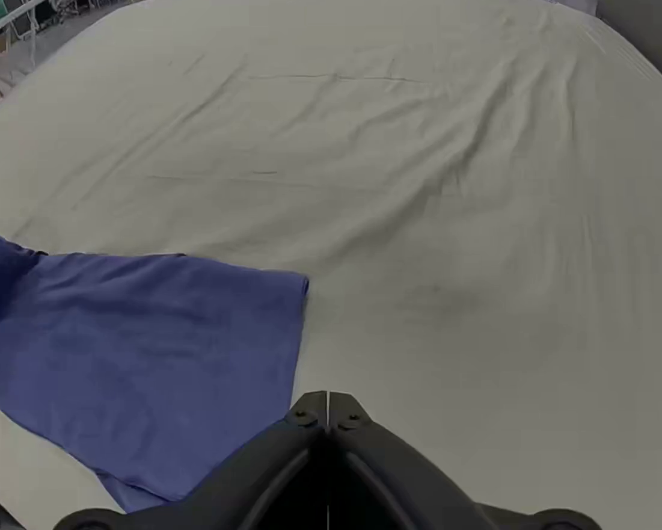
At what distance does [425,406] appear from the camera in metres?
0.21

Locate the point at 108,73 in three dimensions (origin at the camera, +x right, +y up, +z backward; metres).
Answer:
(-0.487, 0.416, -0.568)

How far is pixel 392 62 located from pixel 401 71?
31 mm

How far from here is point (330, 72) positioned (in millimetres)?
445

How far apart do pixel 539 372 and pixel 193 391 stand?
9.91 inches

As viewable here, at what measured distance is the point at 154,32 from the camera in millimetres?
692

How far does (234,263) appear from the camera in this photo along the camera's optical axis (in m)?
0.28

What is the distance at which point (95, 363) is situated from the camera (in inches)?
9.17

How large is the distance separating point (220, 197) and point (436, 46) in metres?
0.46

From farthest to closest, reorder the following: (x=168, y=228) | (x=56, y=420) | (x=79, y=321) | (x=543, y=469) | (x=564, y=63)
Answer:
(x=564, y=63), (x=168, y=228), (x=79, y=321), (x=56, y=420), (x=543, y=469)

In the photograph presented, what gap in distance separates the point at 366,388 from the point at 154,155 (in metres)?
0.36

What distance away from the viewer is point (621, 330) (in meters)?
0.22

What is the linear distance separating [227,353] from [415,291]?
0.15 meters

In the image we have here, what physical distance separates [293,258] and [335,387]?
110 mm

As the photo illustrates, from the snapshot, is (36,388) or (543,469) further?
(36,388)

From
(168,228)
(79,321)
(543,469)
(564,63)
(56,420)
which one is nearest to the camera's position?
(543,469)

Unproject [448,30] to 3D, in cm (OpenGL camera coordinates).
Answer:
(23.1, 45.5, -54.0)

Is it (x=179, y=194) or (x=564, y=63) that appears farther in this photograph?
(x=564, y=63)

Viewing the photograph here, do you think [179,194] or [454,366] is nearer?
[454,366]

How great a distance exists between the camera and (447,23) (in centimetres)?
56.1

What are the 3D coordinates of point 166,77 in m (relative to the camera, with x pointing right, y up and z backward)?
(-0.288, 0.328, -0.498)

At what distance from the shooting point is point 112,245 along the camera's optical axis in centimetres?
30.1

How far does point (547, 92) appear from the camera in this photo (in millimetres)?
411
